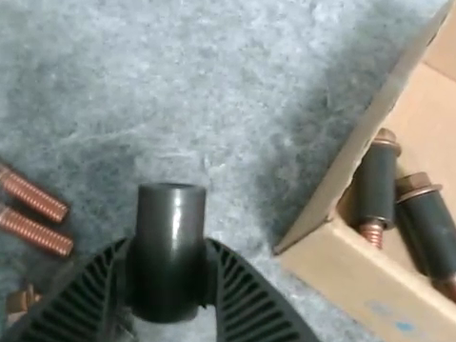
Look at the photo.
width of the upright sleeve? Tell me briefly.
Maybe 0.9 inches.
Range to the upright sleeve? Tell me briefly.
About 4.7 inches from the camera.
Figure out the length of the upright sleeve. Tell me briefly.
Maybe 1.5 inches.
